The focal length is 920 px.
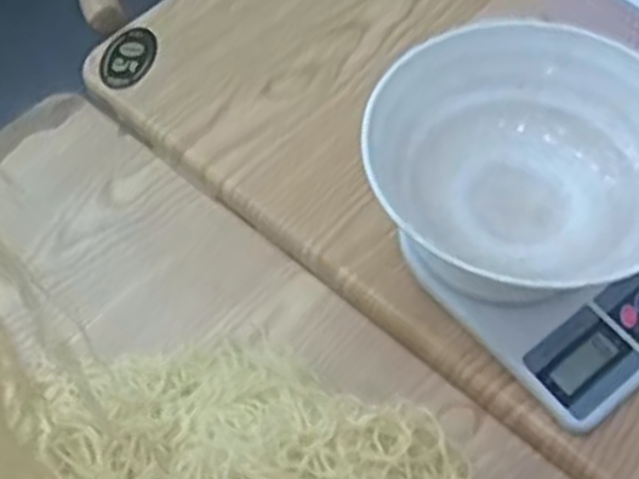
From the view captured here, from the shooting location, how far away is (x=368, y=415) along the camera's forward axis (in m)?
0.558

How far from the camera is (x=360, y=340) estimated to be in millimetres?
691

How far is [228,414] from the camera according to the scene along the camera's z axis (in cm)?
54.5

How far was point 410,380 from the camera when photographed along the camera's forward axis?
0.672m

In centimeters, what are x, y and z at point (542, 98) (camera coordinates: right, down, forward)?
(16.4, -10.4, 67.6)

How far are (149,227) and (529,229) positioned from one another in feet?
1.001

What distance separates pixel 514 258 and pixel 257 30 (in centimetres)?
36.5

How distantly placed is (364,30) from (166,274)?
0.944 feet

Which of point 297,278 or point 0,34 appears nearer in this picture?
point 297,278

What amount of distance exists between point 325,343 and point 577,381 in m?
0.181

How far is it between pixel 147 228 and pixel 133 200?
0.033m

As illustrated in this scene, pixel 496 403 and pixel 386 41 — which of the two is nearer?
pixel 496 403

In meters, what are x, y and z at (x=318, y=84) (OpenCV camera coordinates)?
(-0.001, -0.135, 0.795)

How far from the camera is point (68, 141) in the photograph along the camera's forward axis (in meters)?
0.804

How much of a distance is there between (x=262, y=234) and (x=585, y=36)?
289 mm

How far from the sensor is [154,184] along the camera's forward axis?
77.9 cm

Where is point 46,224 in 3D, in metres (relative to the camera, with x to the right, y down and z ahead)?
(-0.227, -0.012, 0.761)

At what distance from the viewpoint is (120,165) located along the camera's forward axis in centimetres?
79.0

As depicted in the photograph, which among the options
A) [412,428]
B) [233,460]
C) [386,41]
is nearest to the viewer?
[233,460]

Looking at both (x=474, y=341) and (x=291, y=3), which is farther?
(x=291, y=3)

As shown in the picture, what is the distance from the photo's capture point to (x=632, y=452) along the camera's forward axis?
0.619 meters

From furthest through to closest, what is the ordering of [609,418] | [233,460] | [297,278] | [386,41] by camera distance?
[386,41] → [297,278] → [609,418] → [233,460]

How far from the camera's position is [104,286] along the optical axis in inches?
29.06
